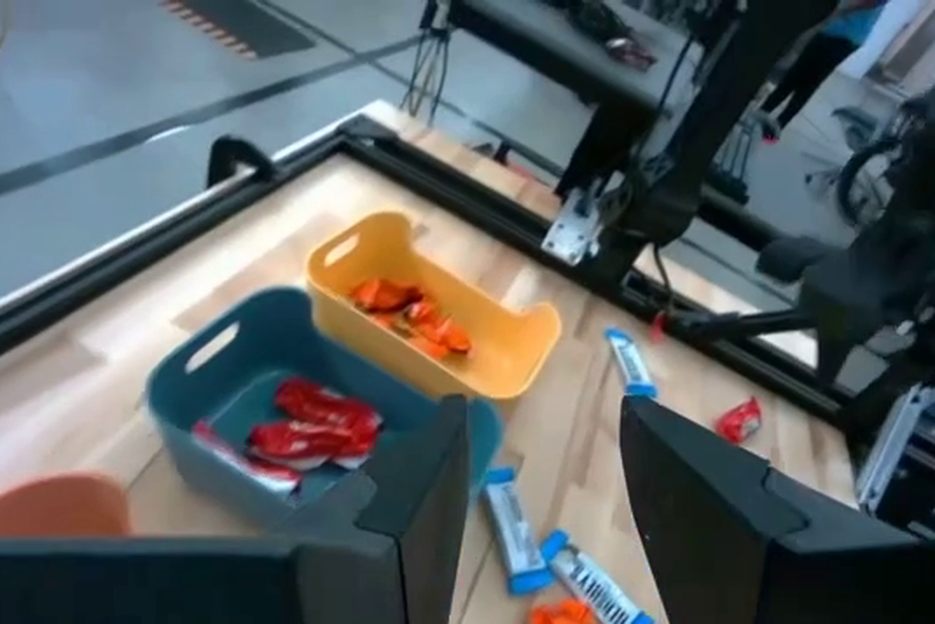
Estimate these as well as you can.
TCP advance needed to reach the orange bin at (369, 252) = 0.419 m.
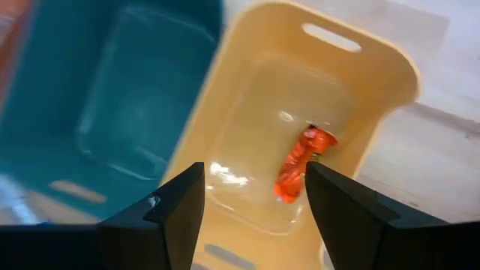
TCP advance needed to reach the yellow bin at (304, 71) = 0.154 m.
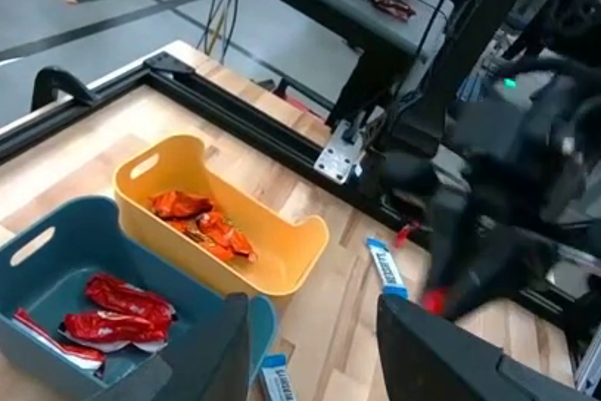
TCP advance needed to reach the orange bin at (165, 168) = 0.415 m.
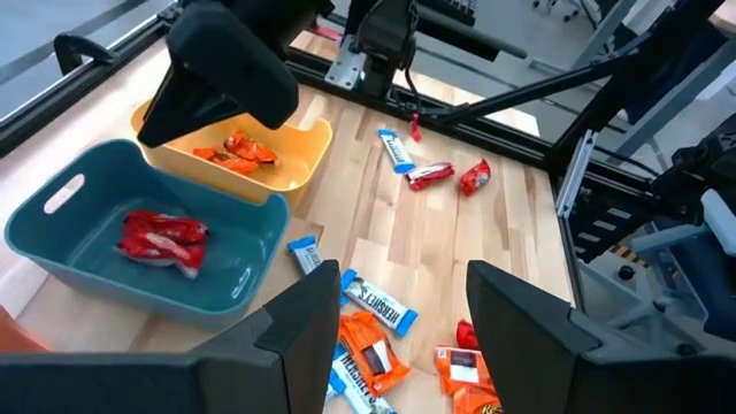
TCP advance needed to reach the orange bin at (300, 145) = 0.412 m.
